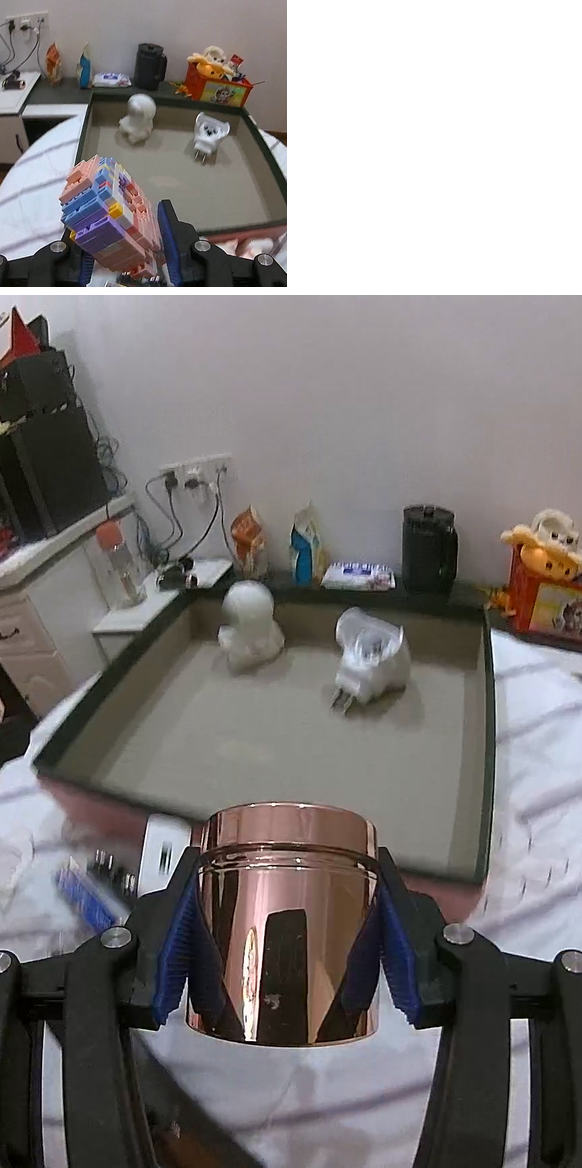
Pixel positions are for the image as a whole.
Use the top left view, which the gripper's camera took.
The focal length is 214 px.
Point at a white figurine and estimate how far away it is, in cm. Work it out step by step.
Position in the image: (139, 118)
Endpoints: (129, 143), (146, 95)
Size in pixels = √((146 - 129)² + (143 - 95)²) = 51 px
Real size ≈ 7.9 cm
Distance from the camera = focal length × real size / size in pixels = 214 × 7.9 / 51 = 33.1 cm
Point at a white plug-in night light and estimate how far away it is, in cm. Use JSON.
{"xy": [209, 135], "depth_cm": 31.9}
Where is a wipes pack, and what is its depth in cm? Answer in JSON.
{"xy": [112, 79], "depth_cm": 108.6}
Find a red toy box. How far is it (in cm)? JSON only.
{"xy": [219, 86], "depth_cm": 98.0}
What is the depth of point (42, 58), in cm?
104.6
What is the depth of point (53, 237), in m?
0.222
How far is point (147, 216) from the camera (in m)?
0.099
